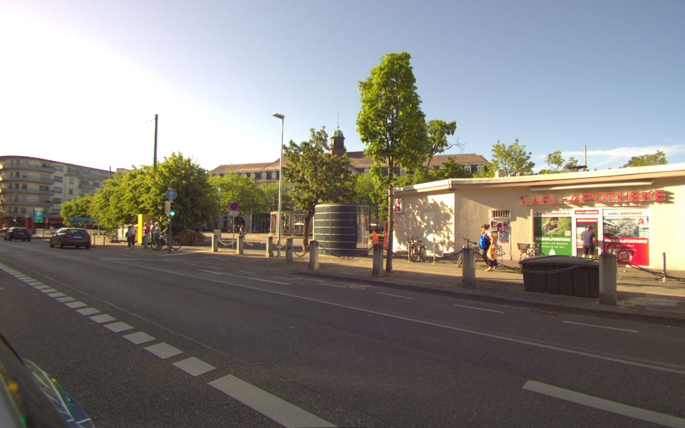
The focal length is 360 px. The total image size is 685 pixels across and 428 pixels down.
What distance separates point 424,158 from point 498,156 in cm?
2405

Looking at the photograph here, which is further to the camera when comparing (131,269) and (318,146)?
(318,146)

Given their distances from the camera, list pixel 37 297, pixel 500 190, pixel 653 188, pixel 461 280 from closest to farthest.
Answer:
pixel 37 297
pixel 461 280
pixel 653 188
pixel 500 190

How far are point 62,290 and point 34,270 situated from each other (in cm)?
531

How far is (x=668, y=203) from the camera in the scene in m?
13.9

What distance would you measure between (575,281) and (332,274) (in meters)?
7.01

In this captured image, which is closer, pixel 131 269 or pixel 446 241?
pixel 131 269

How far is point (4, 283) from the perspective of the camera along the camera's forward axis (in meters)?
9.13

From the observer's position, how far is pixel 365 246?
18.5m

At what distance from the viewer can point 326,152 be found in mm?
23197

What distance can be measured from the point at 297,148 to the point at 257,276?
473 inches

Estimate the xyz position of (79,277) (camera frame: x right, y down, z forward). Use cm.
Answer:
(-740, 181, 1021)

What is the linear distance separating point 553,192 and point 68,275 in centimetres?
1927

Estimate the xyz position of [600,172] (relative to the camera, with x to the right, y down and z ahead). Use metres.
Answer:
(11.30, -1.69, 15.25)

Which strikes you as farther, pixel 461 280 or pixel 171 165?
pixel 171 165

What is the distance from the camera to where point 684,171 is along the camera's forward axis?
1332 cm

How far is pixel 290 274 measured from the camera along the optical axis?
13.0 meters

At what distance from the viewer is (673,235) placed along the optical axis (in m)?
13.8

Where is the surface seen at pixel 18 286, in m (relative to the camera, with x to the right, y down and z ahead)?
(-7.82, 1.75, 8.73)

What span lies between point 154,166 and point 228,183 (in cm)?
5023

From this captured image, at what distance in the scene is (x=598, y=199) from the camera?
15.6m

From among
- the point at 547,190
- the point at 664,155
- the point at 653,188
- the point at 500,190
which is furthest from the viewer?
the point at 664,155

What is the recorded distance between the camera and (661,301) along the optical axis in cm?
776
